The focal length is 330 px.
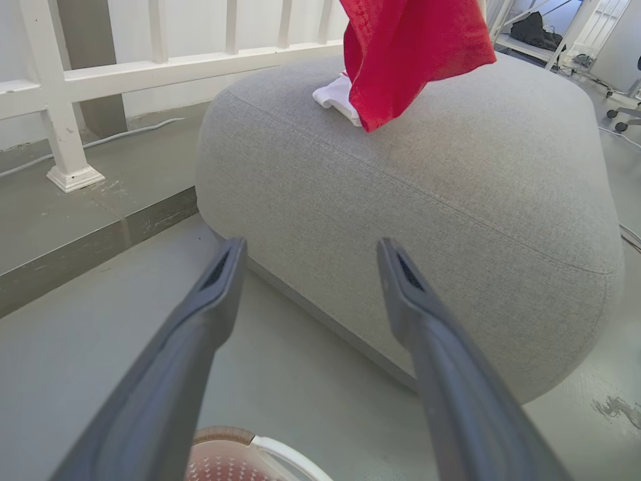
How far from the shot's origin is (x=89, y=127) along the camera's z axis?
72.2 cm

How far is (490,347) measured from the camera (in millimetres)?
345

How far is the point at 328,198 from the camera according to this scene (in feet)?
1.209

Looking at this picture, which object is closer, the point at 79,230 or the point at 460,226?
the point at 460,226

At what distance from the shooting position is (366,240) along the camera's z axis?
362 mm

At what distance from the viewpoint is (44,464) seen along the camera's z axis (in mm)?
339

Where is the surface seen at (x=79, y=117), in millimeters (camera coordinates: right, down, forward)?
(-557, -285, 695)

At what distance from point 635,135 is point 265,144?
10.809ft

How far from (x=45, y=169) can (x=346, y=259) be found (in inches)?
24.19

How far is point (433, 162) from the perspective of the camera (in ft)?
1.150

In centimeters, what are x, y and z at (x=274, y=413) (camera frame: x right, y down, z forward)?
(-6.3, 23.9, 44.9)

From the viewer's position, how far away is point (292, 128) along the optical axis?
1.253ft

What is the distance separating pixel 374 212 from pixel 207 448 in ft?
0.905

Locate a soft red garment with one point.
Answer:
(410,51)

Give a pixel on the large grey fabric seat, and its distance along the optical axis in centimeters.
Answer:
(447, 214), 32.9 centimeters

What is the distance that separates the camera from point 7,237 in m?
0.450

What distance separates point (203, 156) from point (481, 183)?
1.169ft

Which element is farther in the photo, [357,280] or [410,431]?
[410,431]

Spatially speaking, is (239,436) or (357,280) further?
(357,280)
